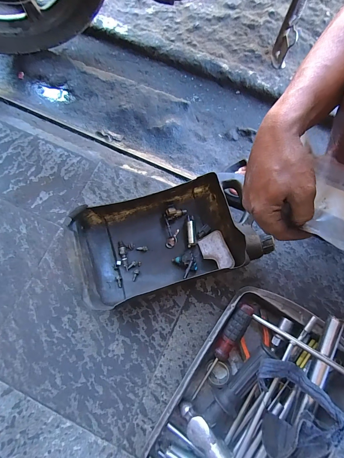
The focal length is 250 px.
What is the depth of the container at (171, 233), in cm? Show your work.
Edge pixels: (83, 297), (271, 236)
True size ≈ 37.1 cm
Size in pixels = √((271 − 83)² + (297 − 236)²) = 198 px
Depth = focal length × true size / size in pixels = 250 × 37.1 / 198 = 46.8 cm
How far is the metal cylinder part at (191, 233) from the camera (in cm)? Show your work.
Edge pixels: (190, 215), (191, 247)
True size ≈ 6.4 cm
Size in pixels = √((191 − 190)² + (247 − 215)²) = 32 px
Depth = focal length × true size / size in pixels = 250 × 6.4 / 32 = 50.0 cm
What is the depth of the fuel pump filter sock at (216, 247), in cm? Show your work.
Edge pixels: (212, 231), (231, 268)
True size ≈ 7.8 cm
Size in pixels = √((231 − 212)² + (268 − 231)²) = 42 px
Depth = focal length × true size / size in pixels = 250 × 7.8 / 42 = 46.4 cm
